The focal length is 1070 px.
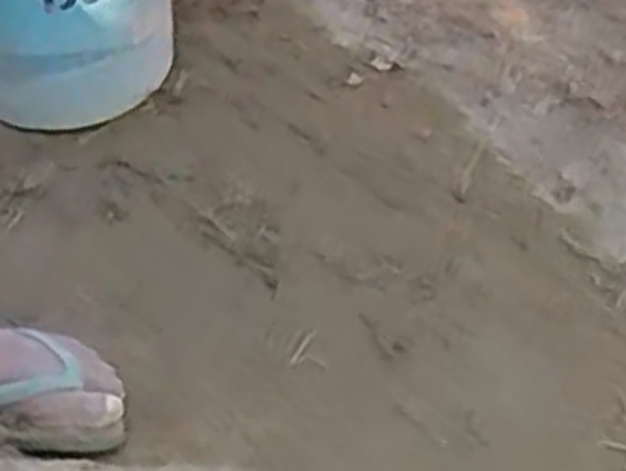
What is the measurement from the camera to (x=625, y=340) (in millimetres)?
1065

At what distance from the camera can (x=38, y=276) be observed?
1.119m

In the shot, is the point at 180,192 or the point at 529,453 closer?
the point at 529,453

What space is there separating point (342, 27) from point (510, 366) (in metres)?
0.576

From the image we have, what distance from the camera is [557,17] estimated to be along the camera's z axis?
142.5 centimetres

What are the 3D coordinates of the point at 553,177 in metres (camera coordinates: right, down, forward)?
(0.265, -0.066, 1.235)

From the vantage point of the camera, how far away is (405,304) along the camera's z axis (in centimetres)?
108.7

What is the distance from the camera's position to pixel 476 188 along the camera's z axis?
120.7cm

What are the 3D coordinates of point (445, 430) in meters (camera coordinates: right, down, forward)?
(0.115, 0.173, 0.999)

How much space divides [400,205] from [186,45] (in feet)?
1.318

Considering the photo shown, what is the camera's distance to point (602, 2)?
145.7 centimetres

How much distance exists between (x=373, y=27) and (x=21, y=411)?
0.725 m

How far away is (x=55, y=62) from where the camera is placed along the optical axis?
3.889 feet

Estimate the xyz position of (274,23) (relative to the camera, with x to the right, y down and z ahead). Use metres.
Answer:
(-0.052, -0.287, 1.444)

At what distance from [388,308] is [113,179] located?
35.3 centimetres

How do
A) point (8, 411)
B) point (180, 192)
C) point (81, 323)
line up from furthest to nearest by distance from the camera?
point (180, 192), point (81, 323), point (8, 411)

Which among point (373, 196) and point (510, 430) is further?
point (373, 196)

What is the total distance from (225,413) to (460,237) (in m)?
0.323

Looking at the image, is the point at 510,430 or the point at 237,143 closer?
the point at 510,430

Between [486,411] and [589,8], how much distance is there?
65.9cm

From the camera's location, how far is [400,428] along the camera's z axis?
100.0 cm

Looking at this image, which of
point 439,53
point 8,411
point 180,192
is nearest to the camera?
point 8,411

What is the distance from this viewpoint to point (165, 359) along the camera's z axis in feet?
3.412
